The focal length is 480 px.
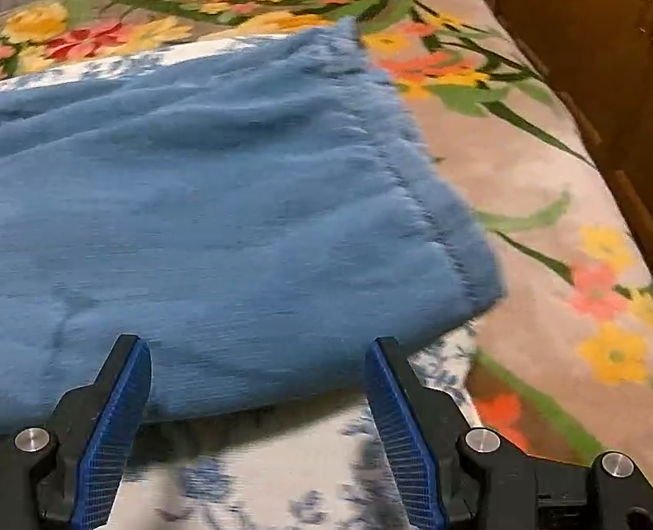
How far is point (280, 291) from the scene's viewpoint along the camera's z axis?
134 millimetres

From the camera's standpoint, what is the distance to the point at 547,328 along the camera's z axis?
42.4cm

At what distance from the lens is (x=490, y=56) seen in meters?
0.80

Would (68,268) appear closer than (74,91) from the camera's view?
Yes

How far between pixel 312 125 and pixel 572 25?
1.50m

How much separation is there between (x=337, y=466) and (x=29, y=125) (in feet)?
0.60

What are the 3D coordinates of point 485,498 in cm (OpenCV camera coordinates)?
(2.6, 3.7, 6.7)

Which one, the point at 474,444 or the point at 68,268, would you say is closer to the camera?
the point at 474,444

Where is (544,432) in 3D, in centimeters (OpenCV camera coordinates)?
(18.4, 14.0, 35.8)

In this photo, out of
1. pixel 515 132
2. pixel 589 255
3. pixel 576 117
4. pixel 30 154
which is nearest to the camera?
pixel 30 154

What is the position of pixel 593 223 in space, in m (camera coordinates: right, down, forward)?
(0.321, -0.042, 0.514)

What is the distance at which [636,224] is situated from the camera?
1.13 m

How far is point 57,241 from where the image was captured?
14.3 centimetres

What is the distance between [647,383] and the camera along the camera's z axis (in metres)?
0.38

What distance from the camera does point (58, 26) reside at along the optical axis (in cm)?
100.0

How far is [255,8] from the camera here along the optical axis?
0.98 metres

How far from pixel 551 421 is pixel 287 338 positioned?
1.084 ft

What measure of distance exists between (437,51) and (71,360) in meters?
0.85

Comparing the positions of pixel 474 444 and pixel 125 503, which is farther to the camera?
pixel 125 503

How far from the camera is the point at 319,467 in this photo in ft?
0.45

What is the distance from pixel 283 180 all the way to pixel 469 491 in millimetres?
114

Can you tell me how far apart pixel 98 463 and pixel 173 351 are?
5.4 cm

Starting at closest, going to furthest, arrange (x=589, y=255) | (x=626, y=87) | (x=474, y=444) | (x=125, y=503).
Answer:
(x=474, y=444) < (x=125, y=503) < (x=589, y=255) < (x=626, y=87)
